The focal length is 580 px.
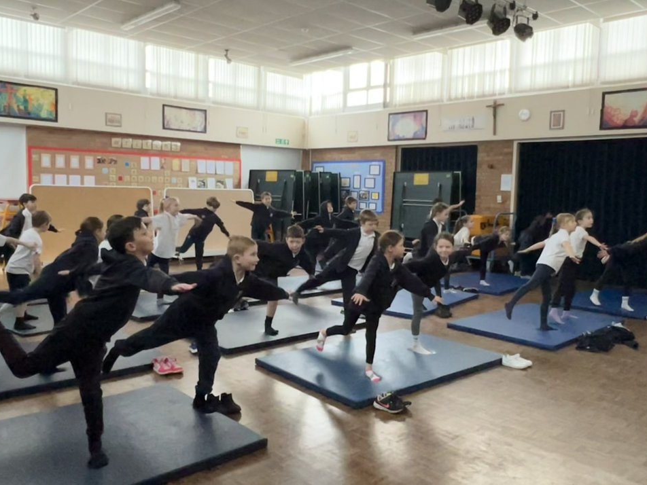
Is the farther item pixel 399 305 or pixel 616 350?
pixel 399 305

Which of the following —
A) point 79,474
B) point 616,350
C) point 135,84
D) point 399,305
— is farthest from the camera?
point 135,84

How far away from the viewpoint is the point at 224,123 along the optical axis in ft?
44.9

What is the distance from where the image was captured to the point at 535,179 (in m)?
11.7

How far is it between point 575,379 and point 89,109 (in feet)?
33.5

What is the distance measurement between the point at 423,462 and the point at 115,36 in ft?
36.8

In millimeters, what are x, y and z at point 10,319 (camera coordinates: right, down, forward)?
(-3633, 895, 6671)

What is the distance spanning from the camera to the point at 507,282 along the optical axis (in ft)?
34.0

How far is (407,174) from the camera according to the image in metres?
12.9

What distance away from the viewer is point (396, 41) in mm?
11903

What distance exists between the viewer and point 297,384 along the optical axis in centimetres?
500

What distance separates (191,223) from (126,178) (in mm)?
1724

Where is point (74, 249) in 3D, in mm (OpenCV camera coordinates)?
(-2107, 60, 4870)

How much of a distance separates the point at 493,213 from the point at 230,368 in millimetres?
8053

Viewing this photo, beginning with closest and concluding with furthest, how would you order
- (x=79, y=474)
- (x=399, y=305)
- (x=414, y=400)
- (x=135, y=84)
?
(x=79, y=474) → (x=414, y=400) → (x=399, y=305) → (x=135, y=84)

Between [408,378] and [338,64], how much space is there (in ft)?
34.3

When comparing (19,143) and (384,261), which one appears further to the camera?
(19,143)

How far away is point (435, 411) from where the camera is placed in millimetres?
4536

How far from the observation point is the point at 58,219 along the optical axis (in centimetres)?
1048

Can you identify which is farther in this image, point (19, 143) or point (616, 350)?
point (19, 143)

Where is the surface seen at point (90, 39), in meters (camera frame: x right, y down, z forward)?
(-4.74, -4.12, 11.69)

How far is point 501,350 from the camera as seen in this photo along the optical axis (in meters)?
6.32

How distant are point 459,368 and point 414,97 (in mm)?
8984
